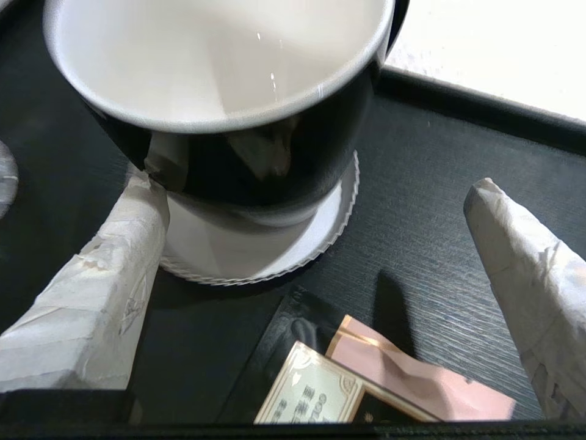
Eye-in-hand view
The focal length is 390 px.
Q: How far into the scene is point (14, 219), counting from the camera? I need it in cm. Reply in plain English.
A: It's about 18.0 centimetres away.
Q: I need to know: is the tray near (504, 159) over 11 centimetres from the camera? Answer yes or no.
A: yes
Q: I want to know how far the pink-and-black tea sachet near (412, 382) is from the camera. I need it in cm. Reply in plain English.
A: The depth is 14.1 centimetres.
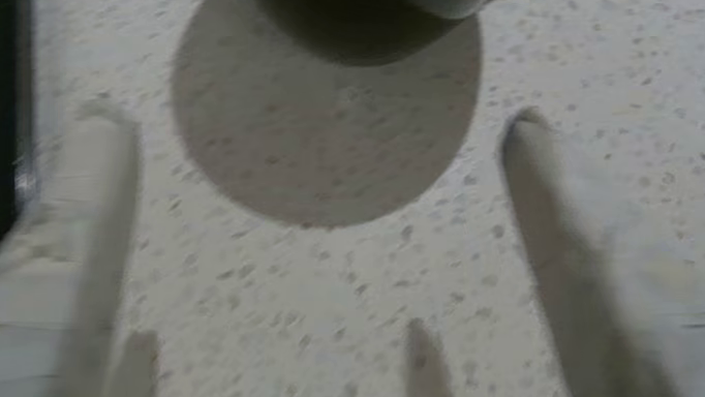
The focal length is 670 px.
Q: How far into the scene is point (298, 253), counting from the camera? I need it in cm. Reply in plain English.
A: It's about 19.4 centimetres away.
Q: I need to know: is point (205, 48) over 30 centimetres from the camera? Answer yes or no.
A: no
Q: I want to know how far point (311, 214) is from the camera. I need it in cm. Reply in plain English.
A: The depth is 19.7 centimetres.
